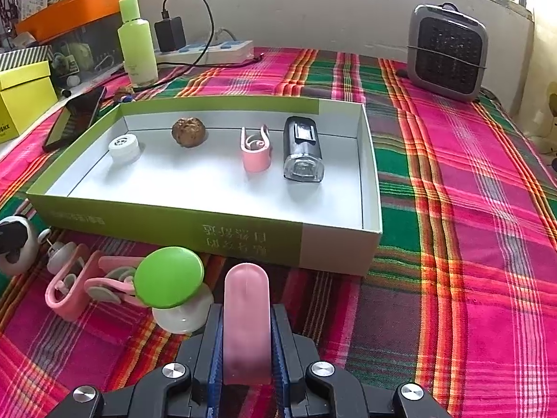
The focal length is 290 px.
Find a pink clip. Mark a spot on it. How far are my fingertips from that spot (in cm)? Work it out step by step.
Where the fingertips would meet: pixel (245, 321), depth ≈ 12.9 cm
Pink clip: pixel (254, 149), depth ≈ 21.5 cm
Forward = object depth - fingertip depth = 21.5 - 12.9 = 8.6 cm
Right of the fingertips ≈ 0.8 cm
Down from the fingertips ≈ -10.6 cm
Straight-line distance = √(forward² + right² + down²) = √(8.6² + 0.8² + (-10.6)²) = 13.7 cm
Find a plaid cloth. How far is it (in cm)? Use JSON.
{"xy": [479, 302], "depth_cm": 12.6}
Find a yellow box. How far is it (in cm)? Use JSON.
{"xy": [26, 84], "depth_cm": 37.1}
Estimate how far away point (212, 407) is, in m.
0.07
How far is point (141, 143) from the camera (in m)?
0.26
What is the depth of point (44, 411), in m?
0.11
